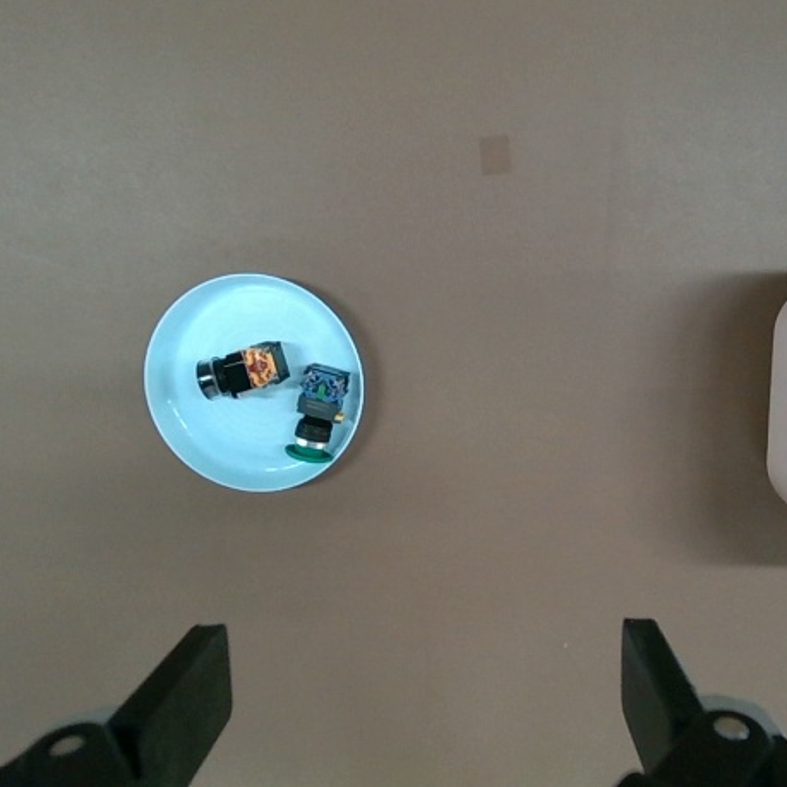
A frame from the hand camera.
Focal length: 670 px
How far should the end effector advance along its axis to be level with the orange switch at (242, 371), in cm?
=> 38.0
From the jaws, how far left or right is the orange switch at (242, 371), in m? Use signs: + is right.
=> -0.177
